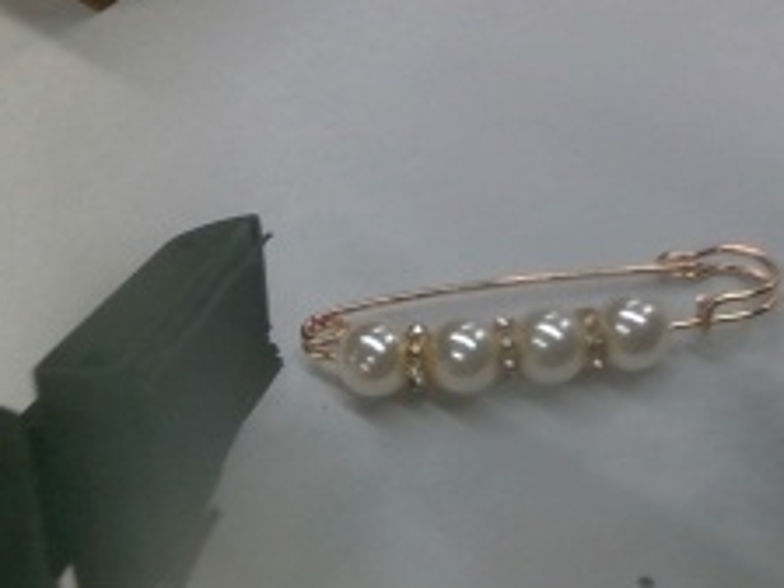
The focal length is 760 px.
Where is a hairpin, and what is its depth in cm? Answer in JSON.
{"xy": [558, 341], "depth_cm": 11.8}
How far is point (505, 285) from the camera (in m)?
0.127
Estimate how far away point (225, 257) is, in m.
0.085
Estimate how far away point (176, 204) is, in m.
0.143
